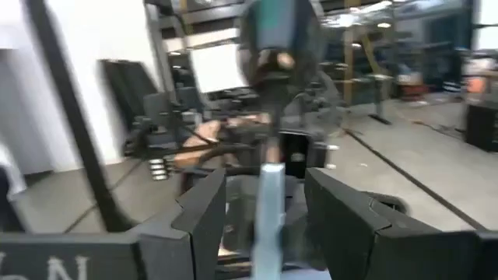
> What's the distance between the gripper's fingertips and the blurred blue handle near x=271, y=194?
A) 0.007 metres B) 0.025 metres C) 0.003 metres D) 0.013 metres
B
